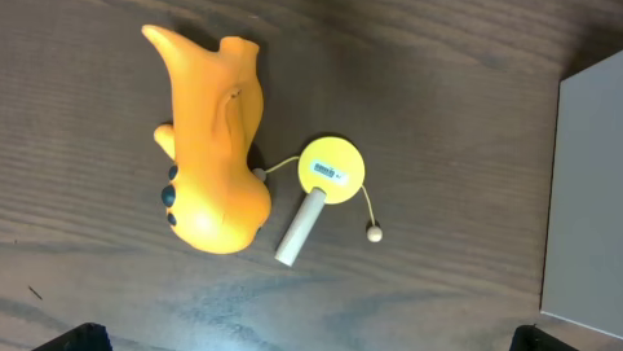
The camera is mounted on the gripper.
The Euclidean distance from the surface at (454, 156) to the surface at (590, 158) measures 0.090m.
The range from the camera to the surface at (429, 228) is 0.325m.
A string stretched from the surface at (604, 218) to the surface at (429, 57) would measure 0.169m.
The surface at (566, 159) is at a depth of 0.322m.
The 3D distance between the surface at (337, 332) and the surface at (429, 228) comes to 0.106m.
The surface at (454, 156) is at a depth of 0.333m.
